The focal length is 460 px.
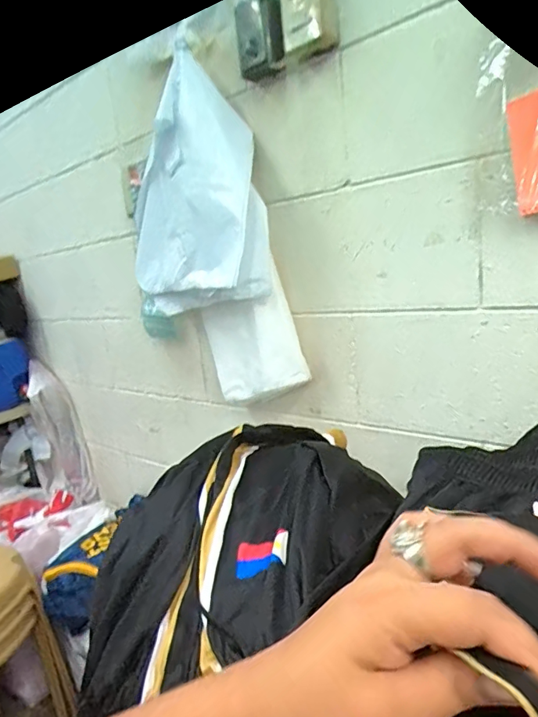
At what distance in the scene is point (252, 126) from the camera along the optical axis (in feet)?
2.721

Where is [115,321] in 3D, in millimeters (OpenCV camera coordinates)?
(-420, -101, 1267)

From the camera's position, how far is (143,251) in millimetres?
988

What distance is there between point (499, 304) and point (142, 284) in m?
0.772

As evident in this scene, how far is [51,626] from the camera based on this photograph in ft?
3.431

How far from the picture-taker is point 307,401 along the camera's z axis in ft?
3.028

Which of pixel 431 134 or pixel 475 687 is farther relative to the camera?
pixel 431 134

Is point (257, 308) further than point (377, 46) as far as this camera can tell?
Yes

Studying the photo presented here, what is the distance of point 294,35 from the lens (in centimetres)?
72.4

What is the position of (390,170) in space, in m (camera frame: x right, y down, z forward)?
(0.191, -0.294, 0.726)

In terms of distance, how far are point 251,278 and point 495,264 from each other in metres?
0.397

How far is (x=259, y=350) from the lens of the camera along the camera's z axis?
878mm

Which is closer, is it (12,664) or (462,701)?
(462,701)

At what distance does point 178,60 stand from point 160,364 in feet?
2.238

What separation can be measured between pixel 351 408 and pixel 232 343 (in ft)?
0.907

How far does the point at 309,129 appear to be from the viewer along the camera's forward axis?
0.775 meters

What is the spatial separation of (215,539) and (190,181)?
629 millimetres

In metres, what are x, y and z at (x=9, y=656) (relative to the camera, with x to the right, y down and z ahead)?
(-0.549, 0.631, 0.981)

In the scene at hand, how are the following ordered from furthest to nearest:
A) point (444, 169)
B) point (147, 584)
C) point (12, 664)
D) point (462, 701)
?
1. point (12, 664)
2. point (444, 169)
3. point (147, 584)
4. point (462, 701)

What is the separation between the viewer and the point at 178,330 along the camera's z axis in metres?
1.078

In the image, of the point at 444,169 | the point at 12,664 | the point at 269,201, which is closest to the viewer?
the point at 444,169

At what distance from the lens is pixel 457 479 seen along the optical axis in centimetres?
40.0

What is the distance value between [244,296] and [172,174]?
27.0 centimetres
